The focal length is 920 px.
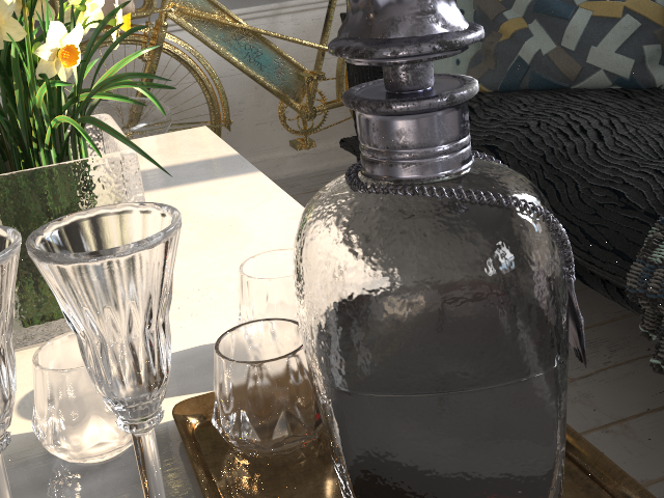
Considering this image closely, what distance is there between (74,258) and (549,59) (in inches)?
70.3

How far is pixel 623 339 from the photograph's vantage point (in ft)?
6.05

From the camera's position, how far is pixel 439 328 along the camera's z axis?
44cm

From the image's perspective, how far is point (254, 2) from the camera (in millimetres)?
2972

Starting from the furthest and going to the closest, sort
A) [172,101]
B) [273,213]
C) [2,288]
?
[172,101] > [273,213] > [2,288]

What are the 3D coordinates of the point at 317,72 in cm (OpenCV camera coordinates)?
(-4, -55, 281)

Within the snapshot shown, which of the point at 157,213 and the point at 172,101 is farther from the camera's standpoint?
the point at 172,101

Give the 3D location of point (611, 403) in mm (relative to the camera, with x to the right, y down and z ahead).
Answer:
(483, 264, 1639)

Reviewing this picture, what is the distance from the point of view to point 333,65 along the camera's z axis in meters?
3.13

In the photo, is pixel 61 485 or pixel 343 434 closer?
pixel 343 434

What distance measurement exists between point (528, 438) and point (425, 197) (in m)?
0.13

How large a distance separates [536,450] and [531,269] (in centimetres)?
10

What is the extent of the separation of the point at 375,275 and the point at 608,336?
152cm

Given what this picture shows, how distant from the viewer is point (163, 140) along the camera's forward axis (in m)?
1.66

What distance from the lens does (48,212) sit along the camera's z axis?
85 centimetres

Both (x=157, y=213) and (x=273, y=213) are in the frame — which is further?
(x=273, y=213)

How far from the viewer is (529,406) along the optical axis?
0.47 meters

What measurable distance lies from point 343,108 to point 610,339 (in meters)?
1.58

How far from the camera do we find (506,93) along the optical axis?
2.14m

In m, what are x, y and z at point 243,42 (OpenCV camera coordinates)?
(-0.28, -0.64, 2.80)

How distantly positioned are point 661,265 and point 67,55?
0.90m

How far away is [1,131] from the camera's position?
0.89 meters

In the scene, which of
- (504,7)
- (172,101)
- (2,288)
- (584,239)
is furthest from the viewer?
(172,101)
